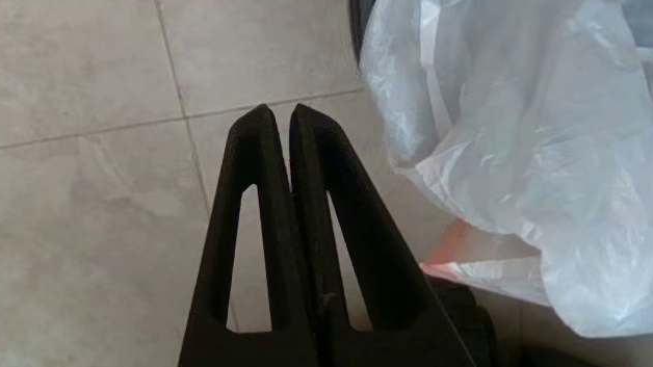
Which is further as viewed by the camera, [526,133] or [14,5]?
[14,5]

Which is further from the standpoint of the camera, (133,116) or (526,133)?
(133,116)

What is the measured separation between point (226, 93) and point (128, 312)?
0.293m

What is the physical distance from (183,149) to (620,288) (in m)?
0.427

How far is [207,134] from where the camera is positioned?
0.651 meters

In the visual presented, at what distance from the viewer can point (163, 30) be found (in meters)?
0.596

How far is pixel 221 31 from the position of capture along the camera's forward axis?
60.3cm

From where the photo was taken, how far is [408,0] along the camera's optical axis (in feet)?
1.029

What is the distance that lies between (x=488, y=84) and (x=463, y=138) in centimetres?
2.9

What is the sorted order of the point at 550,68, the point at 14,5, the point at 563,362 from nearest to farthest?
the point at 550,68 → the point at 14,5 → the point at 563,362

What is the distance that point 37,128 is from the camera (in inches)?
24.94

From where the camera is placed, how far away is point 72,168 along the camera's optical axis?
0.659 m

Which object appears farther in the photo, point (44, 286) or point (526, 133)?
point (44, 286)

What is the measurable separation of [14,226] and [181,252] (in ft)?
0.596

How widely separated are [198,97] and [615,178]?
1.291 feet

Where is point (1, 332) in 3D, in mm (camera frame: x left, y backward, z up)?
(385, -760, -176)

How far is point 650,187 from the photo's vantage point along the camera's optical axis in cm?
34.6

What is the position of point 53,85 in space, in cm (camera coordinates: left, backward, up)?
(26.1, -61.4, 9.3)

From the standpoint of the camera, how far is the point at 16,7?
575 millimetres

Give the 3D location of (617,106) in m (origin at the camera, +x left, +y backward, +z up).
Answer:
(-0.132, -0.339, 0.036)

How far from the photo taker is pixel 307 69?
2.052 feet

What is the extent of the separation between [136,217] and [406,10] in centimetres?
45.8

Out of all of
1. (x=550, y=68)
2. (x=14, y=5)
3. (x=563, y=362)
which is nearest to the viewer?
(x=550, y=68)
